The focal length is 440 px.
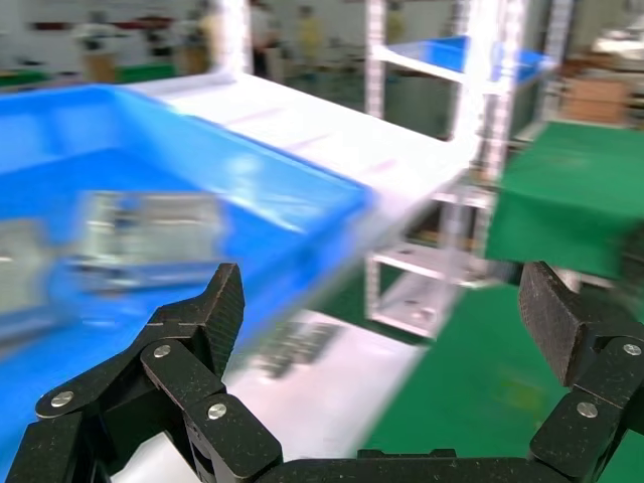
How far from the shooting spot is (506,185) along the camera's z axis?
4.370 feet

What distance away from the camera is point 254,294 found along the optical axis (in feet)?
0.97

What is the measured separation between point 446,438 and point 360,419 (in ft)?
0.71

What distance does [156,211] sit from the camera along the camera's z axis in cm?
38.4

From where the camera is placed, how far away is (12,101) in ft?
1.30

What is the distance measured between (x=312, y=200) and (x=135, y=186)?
0.18m

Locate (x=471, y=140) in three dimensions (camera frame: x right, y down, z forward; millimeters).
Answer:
(211, -143, 607)

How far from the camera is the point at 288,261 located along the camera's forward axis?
30.5 centimetres

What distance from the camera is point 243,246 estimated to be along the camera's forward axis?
379 mm

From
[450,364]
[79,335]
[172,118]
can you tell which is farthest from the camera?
[450,364]

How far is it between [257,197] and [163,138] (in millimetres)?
123

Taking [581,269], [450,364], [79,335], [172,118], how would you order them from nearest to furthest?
[79,335], [172,118], [450,364], [581,269]

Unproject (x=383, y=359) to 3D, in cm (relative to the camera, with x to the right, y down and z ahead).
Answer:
(12.4, 23.5, 86.3)

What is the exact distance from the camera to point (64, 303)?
30.5cm

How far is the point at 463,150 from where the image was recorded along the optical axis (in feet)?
1.99

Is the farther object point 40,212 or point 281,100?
point 281,100

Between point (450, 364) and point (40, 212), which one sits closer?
point (40, 212)

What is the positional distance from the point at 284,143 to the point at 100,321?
38.1cm

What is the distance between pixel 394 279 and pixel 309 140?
73.73 inches

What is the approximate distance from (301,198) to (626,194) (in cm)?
129.5

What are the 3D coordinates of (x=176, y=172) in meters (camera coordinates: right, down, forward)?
(-0.150, -0.072, 0.466)

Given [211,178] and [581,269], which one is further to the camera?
[581,269]

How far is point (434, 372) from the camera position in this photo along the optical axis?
2.107 feet
